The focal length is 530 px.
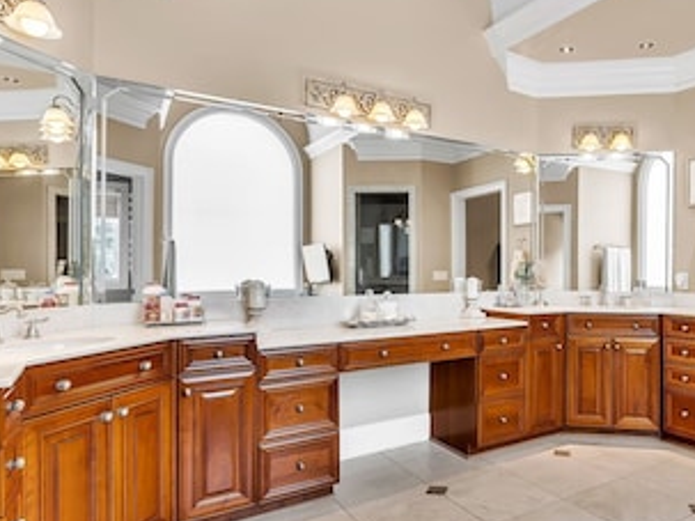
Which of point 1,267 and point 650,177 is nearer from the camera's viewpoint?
point 1,267

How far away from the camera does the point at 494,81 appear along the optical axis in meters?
3.85

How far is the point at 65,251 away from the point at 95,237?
0.48 ft

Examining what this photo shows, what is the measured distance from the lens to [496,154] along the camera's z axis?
3825 millimetres

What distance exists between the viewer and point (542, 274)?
3905 mm

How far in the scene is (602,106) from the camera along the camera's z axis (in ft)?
12.5

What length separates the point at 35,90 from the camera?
2.69 meters

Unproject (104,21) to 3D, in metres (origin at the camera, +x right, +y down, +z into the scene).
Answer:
(-1.07, -1.13, 2.95)

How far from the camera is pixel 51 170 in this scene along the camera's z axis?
2767 millimetres

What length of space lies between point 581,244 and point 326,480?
8.28ft

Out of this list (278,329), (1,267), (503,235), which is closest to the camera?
(1,267)

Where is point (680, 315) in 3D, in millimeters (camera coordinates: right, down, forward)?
(2187, 361, 3038)

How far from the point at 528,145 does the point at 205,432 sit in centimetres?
297

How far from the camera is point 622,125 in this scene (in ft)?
12.3

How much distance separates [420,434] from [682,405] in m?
1.78

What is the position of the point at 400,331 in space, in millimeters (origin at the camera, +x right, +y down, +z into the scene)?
(340, 405, 3030)

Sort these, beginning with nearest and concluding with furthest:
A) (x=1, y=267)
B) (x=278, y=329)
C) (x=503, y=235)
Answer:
(x=1, y=267)
(x=278, y=329)
(x=503, y=235)

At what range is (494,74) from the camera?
385cm

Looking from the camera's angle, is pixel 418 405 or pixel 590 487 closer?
pixel 590 487

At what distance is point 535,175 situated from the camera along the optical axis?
155 inches

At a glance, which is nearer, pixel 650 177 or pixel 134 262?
pixel 134 262

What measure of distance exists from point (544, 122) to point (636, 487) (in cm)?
275

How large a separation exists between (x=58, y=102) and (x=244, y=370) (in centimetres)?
143
